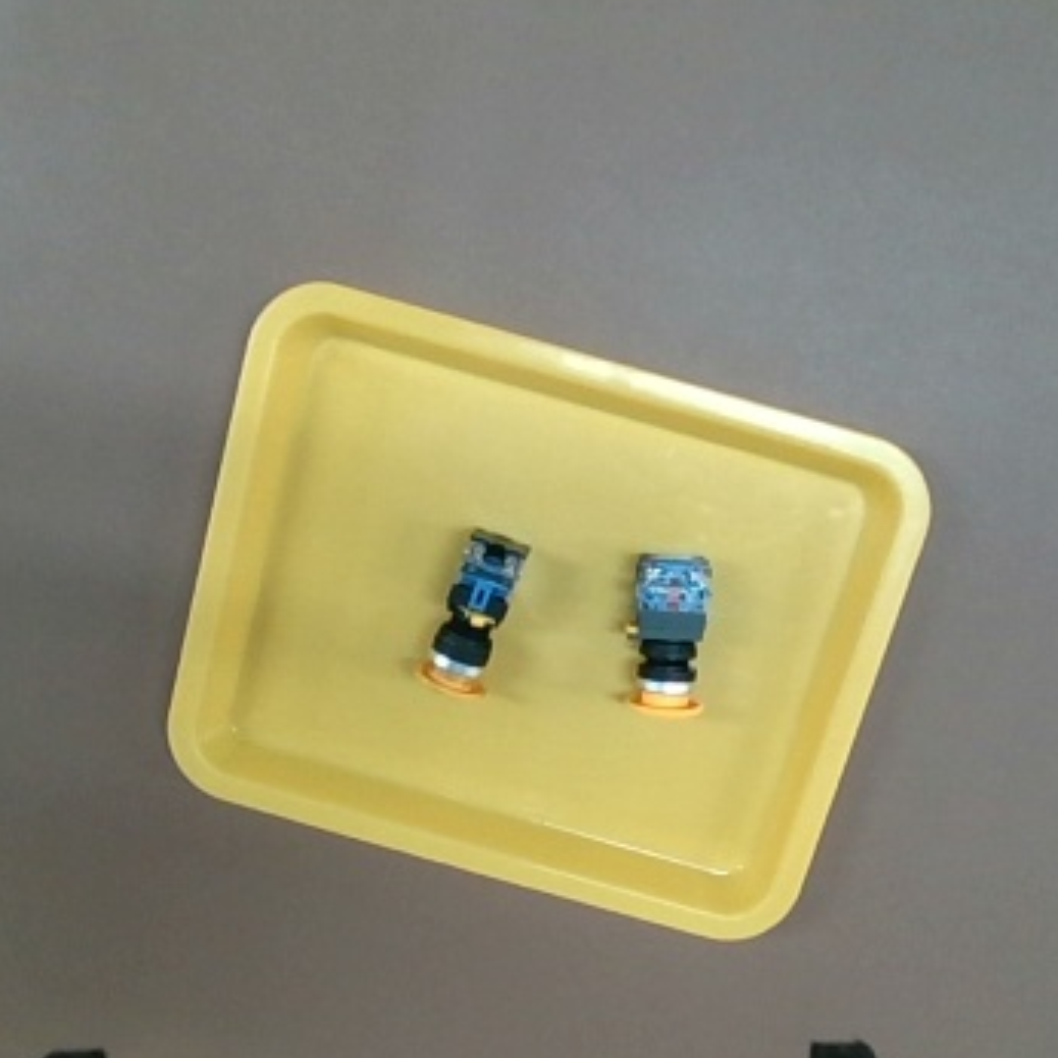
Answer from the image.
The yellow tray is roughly 331 millimeters across.
